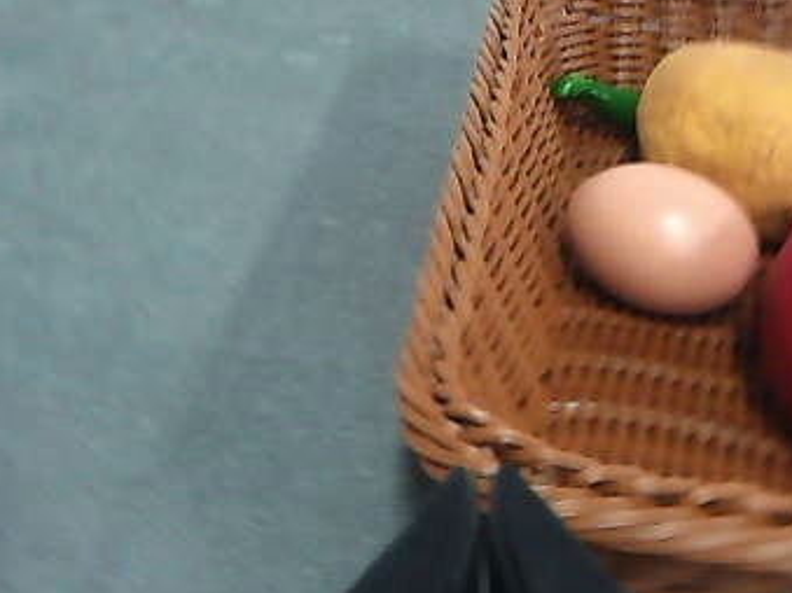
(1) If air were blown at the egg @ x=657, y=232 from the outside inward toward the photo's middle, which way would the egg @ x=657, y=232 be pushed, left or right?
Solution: Left
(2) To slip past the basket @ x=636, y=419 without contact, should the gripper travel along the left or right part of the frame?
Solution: Left
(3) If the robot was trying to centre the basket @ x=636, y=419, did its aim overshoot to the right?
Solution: No
